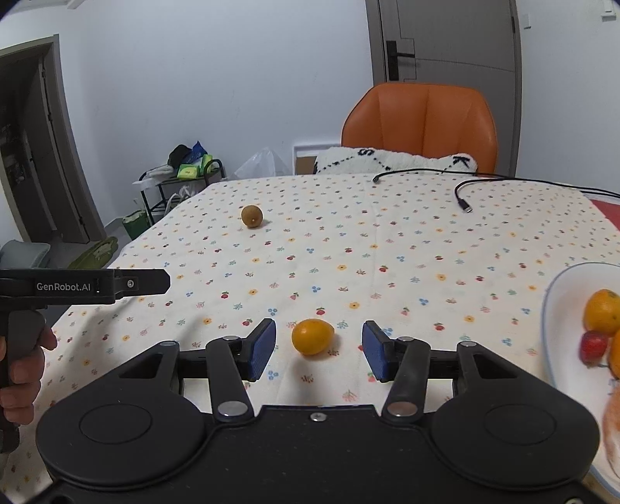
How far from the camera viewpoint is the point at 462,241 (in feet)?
0.912

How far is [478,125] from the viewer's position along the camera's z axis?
2.126 feet

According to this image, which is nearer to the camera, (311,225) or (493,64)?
(311,225)

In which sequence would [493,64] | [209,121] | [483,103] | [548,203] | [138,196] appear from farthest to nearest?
1. [138,196]
2. [209,121]
3. [493,64]
4. [483,103]
5. [548,203]

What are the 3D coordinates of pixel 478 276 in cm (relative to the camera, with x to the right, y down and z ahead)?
(14.3, 1.9, 23.1)

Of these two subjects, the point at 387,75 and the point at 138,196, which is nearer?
the point at 387,75

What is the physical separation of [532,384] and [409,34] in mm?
1726

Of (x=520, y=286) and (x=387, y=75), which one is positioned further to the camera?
(x=387, y=75)

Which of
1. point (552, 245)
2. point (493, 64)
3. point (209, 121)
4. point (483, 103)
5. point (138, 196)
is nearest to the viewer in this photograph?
point (552, 245)

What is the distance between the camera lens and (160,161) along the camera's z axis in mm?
1888

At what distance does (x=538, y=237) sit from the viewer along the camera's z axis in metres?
0.272

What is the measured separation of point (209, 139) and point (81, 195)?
1.462 metres

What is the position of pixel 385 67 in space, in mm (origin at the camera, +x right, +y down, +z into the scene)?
(365, -1033, 1318)

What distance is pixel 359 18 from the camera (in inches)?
46.44

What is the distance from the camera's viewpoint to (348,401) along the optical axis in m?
0.155

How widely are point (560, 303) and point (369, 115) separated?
2.701ft

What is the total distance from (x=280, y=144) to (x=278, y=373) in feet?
5.634

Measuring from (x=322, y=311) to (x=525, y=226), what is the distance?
270 mm

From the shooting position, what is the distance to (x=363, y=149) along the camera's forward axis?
2.671 ft

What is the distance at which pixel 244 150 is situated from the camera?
1755mm

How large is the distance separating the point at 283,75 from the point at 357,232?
154.8 centimetres

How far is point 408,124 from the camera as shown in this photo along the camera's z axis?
0.804 metres

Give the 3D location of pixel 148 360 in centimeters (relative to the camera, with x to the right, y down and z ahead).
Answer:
(-5.3, 3.3, 7.5)
